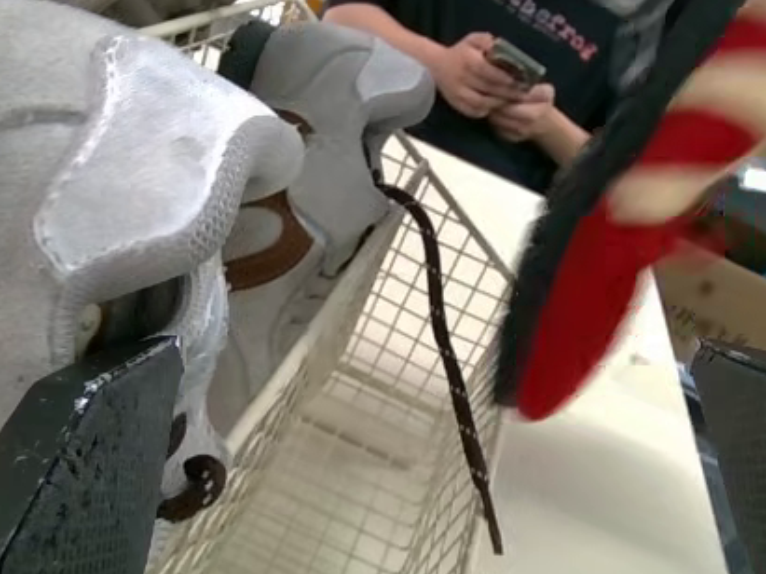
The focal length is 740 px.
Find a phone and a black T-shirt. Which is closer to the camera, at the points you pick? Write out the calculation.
Phone: pixel (511, 62), depth ≈ 97.3 cm
Black T-shirt: pixel (517, 8), depth ≈ 114.4 cm
Comparison: 97.3 < 114.4
Closer: phone
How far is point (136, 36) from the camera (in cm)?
10.6
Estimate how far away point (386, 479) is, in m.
0.364
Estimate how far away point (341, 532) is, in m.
0.328
